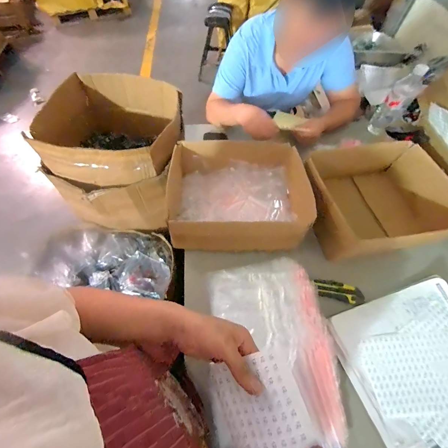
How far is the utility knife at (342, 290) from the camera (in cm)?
55.5
